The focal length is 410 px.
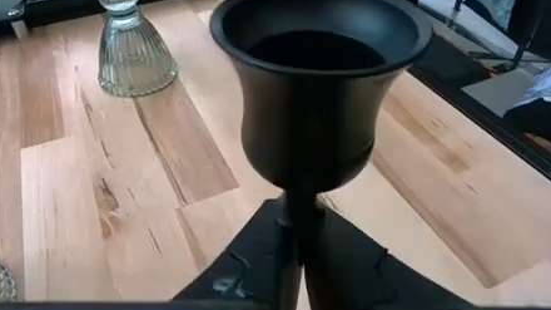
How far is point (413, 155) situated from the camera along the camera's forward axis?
29.1 centimetres

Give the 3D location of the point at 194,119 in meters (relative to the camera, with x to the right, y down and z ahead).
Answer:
(-0.064, -0.028, 0.318)

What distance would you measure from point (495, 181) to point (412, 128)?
6.8 cm

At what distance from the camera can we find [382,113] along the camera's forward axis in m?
0.325

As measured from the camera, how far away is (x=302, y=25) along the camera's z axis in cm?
9.1

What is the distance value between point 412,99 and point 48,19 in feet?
1.278

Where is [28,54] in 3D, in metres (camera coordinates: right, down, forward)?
(-0.248, -0.100, 0.392)

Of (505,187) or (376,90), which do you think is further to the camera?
(505,187)

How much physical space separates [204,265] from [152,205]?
5.8cm

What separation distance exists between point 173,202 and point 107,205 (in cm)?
4.3

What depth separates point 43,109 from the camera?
0.328 meters

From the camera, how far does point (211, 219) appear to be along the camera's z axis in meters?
0.250

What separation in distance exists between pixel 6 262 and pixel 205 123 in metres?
0.161

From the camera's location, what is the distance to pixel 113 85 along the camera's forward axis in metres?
0.341

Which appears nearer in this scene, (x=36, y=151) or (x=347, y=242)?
(x=347, y=242)

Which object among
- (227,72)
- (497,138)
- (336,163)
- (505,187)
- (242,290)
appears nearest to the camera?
(242,290)

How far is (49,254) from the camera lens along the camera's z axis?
0.751 feet

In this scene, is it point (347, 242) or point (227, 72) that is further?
point (227, 72)

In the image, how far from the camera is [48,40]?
0.411 meters

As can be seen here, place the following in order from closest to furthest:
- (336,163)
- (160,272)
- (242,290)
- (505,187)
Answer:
1. (242,290)
2. (336,163)
3. (160,272)
4. (505,187)

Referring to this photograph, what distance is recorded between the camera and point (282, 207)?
0.328ft

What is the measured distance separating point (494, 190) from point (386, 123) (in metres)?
0.088

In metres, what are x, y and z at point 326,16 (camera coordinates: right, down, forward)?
(0.011, -0.030, 0.090)
